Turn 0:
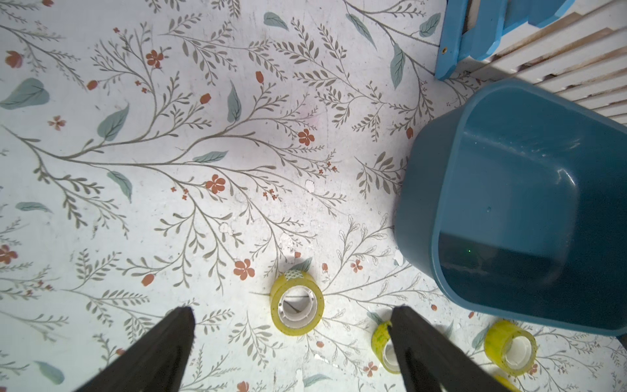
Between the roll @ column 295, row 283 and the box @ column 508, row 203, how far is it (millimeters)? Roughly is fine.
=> Best guess: 248 mm.
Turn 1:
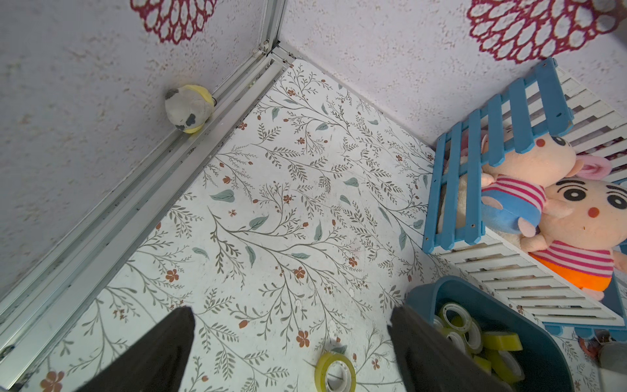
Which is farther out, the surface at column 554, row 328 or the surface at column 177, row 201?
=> The surface at column 554, row 328.
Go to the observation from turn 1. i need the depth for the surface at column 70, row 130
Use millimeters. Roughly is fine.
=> Depth: 224 mm.
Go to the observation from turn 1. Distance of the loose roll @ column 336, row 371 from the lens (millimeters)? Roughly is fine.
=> Approximately 277 mm.
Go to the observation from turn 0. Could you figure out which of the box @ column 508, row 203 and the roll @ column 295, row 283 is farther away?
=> The farther one is the box.
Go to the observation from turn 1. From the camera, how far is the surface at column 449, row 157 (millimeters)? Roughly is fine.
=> Around 478 mm.
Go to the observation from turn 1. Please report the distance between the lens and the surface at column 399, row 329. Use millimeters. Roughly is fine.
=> Depth: 90 mm.
